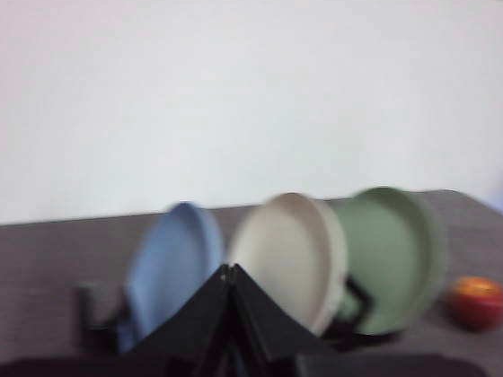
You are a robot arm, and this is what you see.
1. In a straight line, how far is the yellow plate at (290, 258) from the fingertips in metres? Answer in JSON.
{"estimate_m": 0.411}
